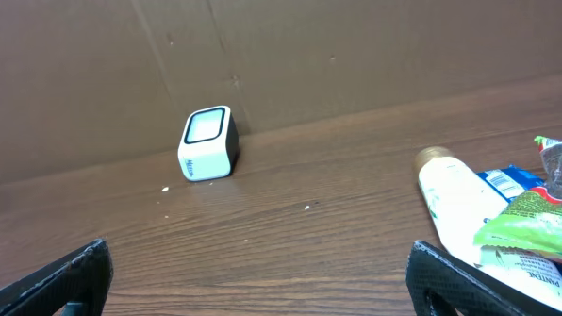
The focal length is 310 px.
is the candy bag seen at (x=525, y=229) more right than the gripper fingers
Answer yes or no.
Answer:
yes
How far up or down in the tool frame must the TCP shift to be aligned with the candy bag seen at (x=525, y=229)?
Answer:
Shift 75 millimeters down.
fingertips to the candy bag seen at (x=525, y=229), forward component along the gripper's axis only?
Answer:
102 millimeters more.
